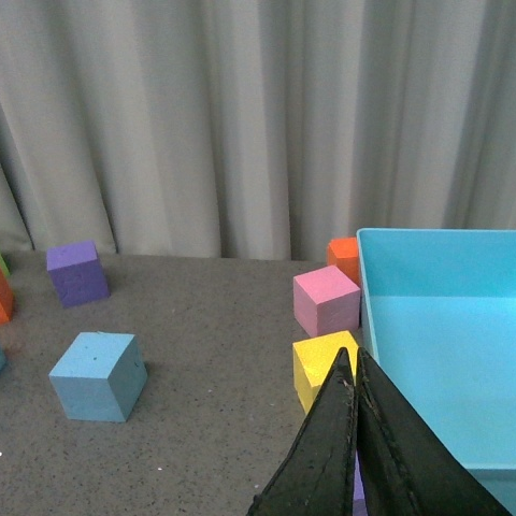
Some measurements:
Operator: Measure the width of the block near (x=98, y=378) from the image.
Robot: 0.093 meters
Operator: Tell me the distance from the viewpoint to the block near (x=98, y=378).
Robot: 0.380 meters
Operator: How far off is the yellow cube from whoever took this picture?
Robot: 0.406 meters
